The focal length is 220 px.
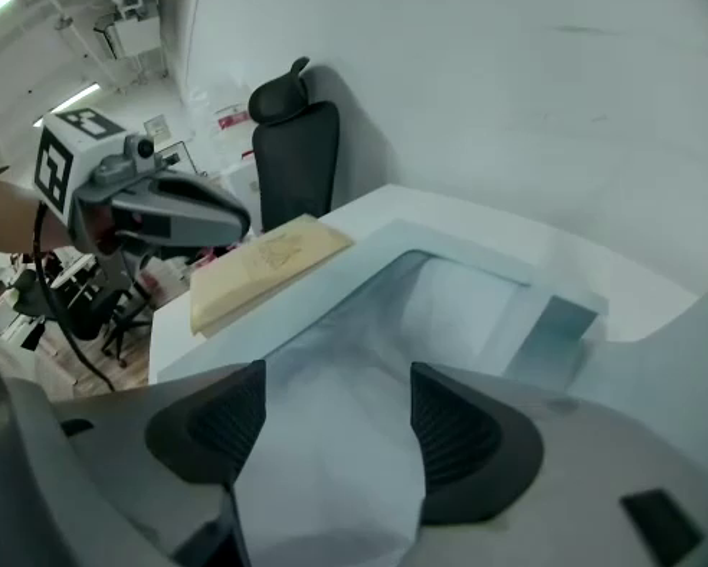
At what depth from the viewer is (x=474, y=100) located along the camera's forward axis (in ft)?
0.96

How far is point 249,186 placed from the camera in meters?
1.07

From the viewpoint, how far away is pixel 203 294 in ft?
0.82

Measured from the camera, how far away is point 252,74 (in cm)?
71.5

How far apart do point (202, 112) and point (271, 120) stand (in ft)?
2.08

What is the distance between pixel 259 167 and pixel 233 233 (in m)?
0.83

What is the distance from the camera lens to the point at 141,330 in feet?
5.01

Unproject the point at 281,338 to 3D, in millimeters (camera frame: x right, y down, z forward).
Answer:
(-59, 46, 171)

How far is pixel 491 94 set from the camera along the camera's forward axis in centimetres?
26.6

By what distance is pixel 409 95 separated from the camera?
376 millimetres

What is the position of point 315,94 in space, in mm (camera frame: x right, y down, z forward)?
(-116, -622, 555)

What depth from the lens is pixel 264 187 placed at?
0.82 metres

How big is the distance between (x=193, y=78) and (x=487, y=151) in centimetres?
313.3

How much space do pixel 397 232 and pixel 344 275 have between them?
0.09 meters

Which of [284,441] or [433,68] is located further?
[433,68]

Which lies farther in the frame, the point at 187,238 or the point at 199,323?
the point at 199,323

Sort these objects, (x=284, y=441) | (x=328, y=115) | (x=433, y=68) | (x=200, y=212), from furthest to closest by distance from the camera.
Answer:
(x=328, y=115)
(x=433, y=68)
(x=284, y=441)
(x=200, y=212)

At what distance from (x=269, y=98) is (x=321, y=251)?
71.5 cm

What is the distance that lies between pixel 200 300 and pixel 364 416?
23.7cm

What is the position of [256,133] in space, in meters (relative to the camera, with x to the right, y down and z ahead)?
(-0.393, -0.614, 0.713)

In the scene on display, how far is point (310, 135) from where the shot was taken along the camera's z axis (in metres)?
0.54

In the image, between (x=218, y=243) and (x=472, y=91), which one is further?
(x=472, y=91)

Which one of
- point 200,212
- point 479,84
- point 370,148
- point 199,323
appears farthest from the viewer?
point 370,148
